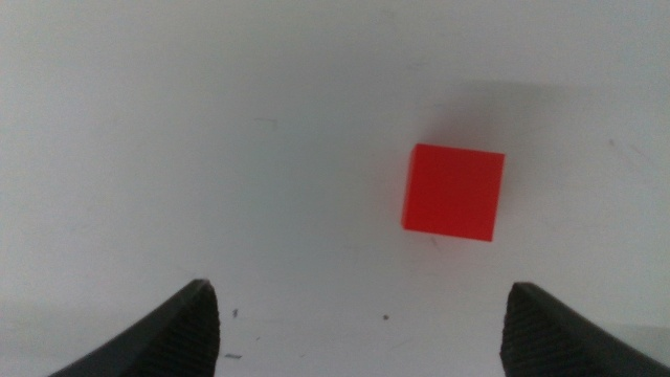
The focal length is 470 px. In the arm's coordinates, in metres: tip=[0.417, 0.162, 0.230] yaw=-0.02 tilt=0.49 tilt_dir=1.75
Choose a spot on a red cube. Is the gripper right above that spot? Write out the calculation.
Red cube: at (454, 178)
Going straight down, the gripper lands at: (375, 278)
Error right in the image ≈ 0.045 m
Error up in the image ≈ 0.058 m
Image right, in the arm's axes = (cos(yaw), sin(yaw)) = (cos(-0.02), sin(-0.02)) = (1.000, -0.020)
Image up, in the arm's axes = (-sin(yaw), cos(yaw)) = (0.020, 1.000)
Move = error right × image right + error up × image up = 0.045 × (1.000, -0.020) + 0.058 × (0.020, 1.000) = (0.046, 0.057) m
Goal = tip + move = (0.417, 0.162) + (0.046, 0.057) = (0.463, 0.219) m
Length of the move = √(0.046² + 0.057²) = 0.073 m
Lined up (within 0.02 m)? 0.073 ≥ 0.02, so no
